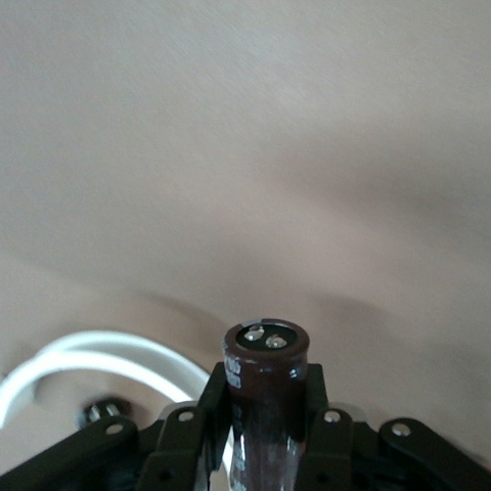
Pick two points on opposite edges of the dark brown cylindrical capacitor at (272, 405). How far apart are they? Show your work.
True span ≈ 2.4 cm
Edge pixels: (232, 405), (303, 405)
Span in the image = 303 - 232 = 71 px
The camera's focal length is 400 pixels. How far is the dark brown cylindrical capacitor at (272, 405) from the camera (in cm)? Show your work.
Distance = focal length * true span / span in the image = 400 * 2.4 / 71 = 13.5 cm
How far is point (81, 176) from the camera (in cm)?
20.1
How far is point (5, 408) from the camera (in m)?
0.23
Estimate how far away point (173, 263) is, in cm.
20.7
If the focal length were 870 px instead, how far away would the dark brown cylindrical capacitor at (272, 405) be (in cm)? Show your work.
Distance = focal length * true span / span in the image = 870 * 2.4 / 71 = 29.4 cm
